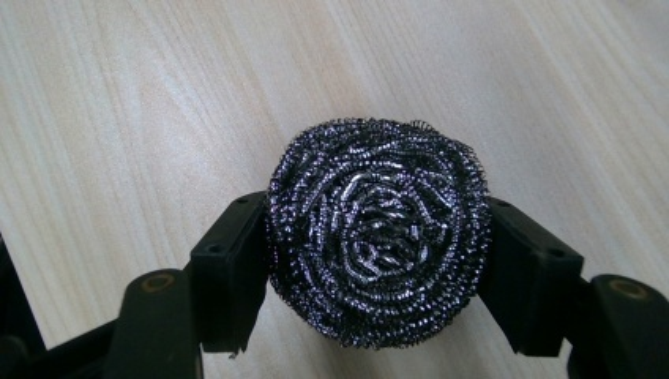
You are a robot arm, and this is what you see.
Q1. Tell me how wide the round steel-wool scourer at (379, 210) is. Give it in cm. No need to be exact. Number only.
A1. 5

